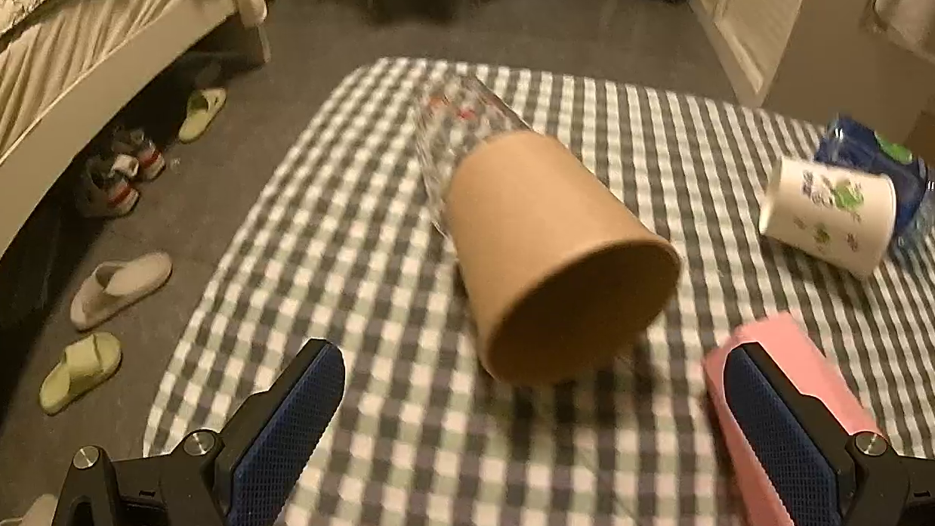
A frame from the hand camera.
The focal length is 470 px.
### Ignore everything else; how wide is the brown paper cup seen at (543, 260)?
(A) 8 mm
(B) 73 mm
(C) 35 mm
(D) 16 mm
B

### Please, the length of the brown paper cup seen at (543, 260)?
(A) 39 mm
(B) 66 mm
(C) 112 mm
(D) 190 mm
C

### Which has the larger distance to the camera, the brown paper cup seen at (543, 260) or the white cup seen at (833, 211)?
(A) the brown paper cup
(B) the white cup
B

